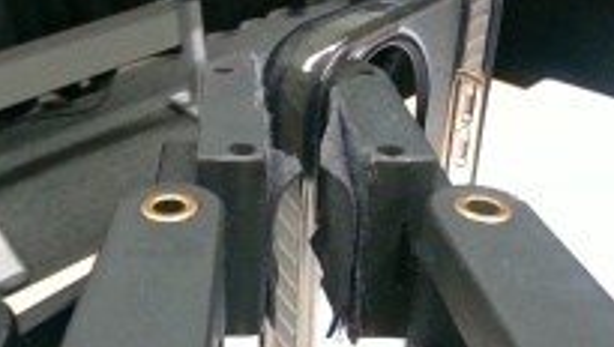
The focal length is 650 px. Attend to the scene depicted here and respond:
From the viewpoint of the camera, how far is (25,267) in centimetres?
145.5

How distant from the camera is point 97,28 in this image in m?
1.73

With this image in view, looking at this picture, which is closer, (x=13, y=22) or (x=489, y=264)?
(x=489, y=264)

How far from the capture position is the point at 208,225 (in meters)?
0.07

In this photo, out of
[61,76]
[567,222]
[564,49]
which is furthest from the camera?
[61,76]

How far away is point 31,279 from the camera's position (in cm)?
142.5

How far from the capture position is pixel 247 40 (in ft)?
8.04

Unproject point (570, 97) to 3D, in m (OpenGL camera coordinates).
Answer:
(0.255, 0.076, -0.658)

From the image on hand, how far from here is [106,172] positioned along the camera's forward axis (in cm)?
178.4

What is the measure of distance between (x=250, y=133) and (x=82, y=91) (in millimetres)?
2208

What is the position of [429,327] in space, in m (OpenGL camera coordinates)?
(0.015, -0.019, -0.082)

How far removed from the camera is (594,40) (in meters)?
1.38

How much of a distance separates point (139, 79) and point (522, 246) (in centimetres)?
233.4

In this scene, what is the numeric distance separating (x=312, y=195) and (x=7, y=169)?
192.3cm

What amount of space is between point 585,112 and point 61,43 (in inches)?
55.88

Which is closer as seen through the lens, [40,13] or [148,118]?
[40,13]

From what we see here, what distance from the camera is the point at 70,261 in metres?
1.48
